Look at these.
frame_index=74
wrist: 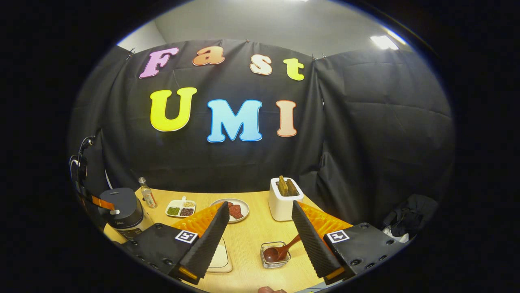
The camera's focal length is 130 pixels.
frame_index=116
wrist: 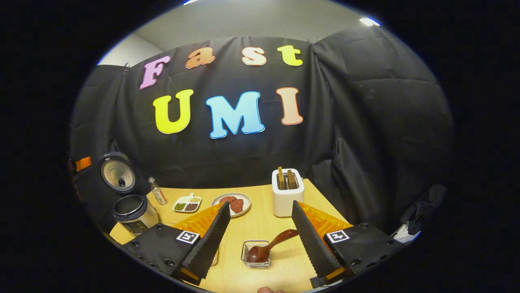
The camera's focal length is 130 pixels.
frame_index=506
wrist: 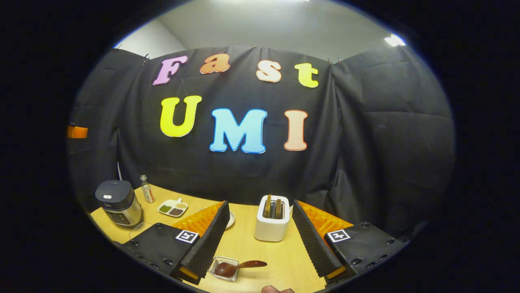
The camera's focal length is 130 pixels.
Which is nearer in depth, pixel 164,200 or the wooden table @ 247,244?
The wooden table @ 247,244.
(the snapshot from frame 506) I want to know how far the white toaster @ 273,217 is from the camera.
~39.6 centimetres.
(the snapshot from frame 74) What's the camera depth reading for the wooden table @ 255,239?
~38.6 centimetres.
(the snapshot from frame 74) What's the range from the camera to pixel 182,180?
~70.5 centimetres.
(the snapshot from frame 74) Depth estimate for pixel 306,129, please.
~96.5 centimetres.
